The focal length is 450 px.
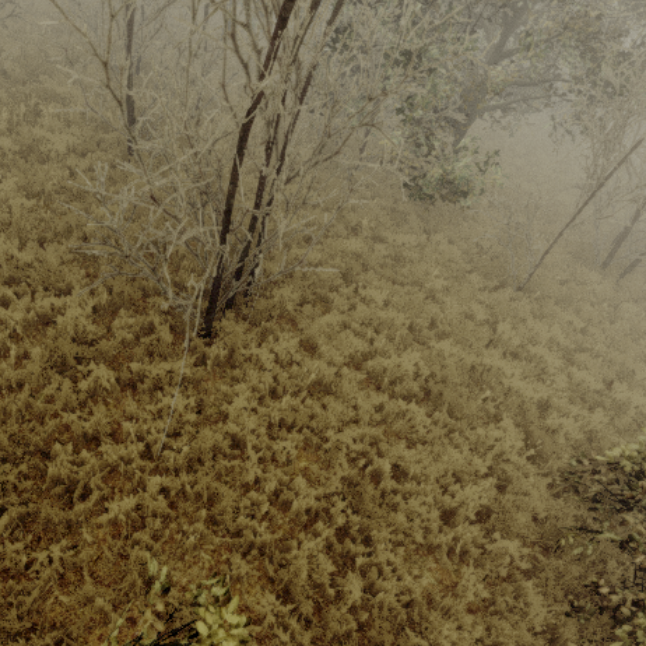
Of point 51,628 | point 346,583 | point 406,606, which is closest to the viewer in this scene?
point 51,628

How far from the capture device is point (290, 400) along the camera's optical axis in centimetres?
640

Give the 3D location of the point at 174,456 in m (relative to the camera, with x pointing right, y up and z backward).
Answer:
(-1.85, -1.65, -5.35)

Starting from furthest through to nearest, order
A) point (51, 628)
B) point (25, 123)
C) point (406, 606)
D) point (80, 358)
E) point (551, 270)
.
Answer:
1. point (551, 270)
2. point (25, 123)
3. point (80, 358)
4. point (406, 606)
5. point (51, 628)

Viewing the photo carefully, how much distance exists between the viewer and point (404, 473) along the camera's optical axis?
21.0 feet

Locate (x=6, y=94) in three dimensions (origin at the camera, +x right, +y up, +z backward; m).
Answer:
(-7.83, 5.64, -10.45)

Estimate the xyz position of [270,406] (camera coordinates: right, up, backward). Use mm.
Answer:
(-770, -1199, -6350)

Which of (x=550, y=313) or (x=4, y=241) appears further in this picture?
(x=550, y=313)

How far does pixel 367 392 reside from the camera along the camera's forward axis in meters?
7.09

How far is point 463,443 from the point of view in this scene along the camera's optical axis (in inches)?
273

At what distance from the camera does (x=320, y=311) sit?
28.5ft

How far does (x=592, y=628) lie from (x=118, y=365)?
6669 mm

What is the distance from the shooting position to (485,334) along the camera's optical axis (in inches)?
360

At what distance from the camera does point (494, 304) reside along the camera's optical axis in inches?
381

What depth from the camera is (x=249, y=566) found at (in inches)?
183

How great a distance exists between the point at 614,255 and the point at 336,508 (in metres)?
11.6

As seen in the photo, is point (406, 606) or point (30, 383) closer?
point (406, 606)

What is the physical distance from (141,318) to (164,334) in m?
0.66

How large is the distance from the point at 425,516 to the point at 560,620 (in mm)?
1810

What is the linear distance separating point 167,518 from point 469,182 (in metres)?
9.77

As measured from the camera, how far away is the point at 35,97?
35.3 feet

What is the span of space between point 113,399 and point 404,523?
403 cm

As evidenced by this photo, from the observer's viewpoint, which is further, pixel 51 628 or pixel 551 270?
pixel 551 270
